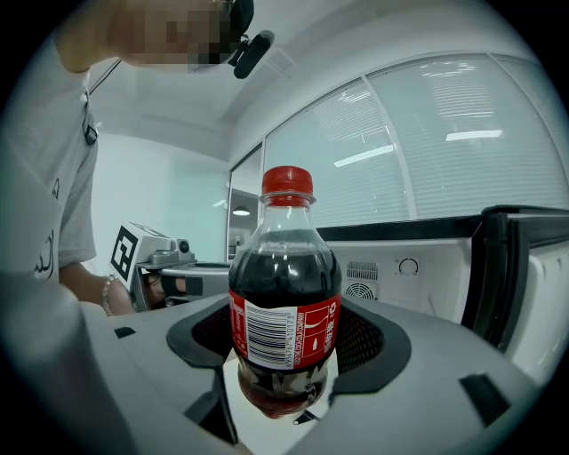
How far away does the surface at x=307, y=223 sit from the point where this was shot, in inches? Answer: Looks like 3.3 inches.
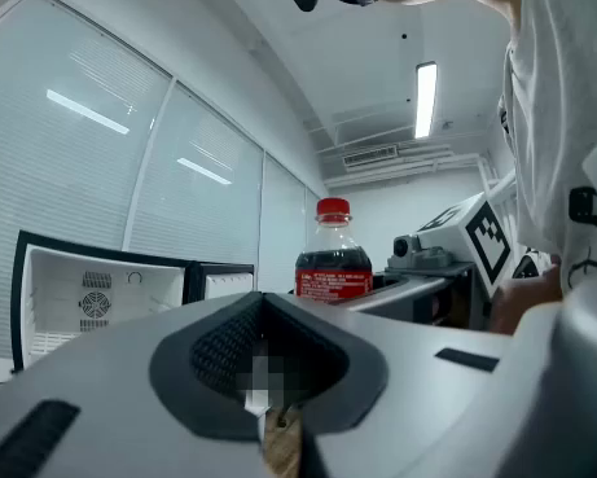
How far away does the surface at x=157, y=197 sit from the point where this was shot, in inches? Answer: Looks like 33.2 inches.
